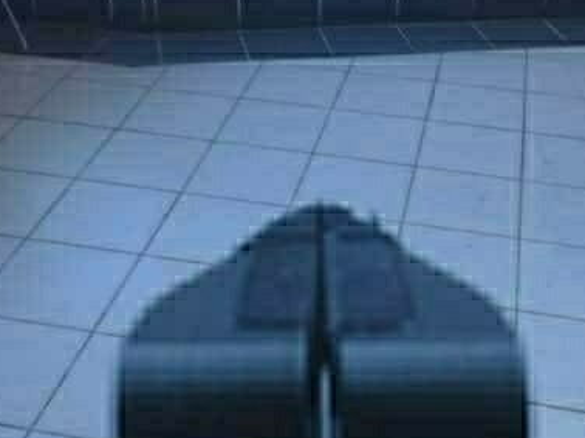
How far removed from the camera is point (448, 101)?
9.404 feet

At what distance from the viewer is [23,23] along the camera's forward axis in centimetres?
325.5

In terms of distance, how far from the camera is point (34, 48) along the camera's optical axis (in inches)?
122.74

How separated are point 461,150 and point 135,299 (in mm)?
985

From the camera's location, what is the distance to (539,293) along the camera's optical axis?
83.96 inches

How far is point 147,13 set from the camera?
3196 millimetres

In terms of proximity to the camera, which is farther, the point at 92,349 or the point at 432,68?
the point at 432,68

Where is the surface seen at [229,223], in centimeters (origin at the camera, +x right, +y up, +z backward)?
(-14.2, -1.0, -233.7)

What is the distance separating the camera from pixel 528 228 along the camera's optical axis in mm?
2333

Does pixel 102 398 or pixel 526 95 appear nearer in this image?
pixel 102 398

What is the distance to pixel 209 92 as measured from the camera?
289.1cm

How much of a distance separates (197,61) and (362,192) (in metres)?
0.86

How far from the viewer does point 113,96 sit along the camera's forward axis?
2.87 m

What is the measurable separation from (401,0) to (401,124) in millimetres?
683

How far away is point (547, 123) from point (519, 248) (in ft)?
2.06

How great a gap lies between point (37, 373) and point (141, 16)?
1588mm

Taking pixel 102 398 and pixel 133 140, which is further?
pixel 133 140

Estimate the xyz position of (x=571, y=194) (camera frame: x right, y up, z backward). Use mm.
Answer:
(677, 60, -2463)

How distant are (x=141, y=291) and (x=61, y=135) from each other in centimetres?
72.7

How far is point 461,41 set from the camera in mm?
3211

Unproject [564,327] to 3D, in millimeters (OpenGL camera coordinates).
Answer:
(542, -217, -2036)
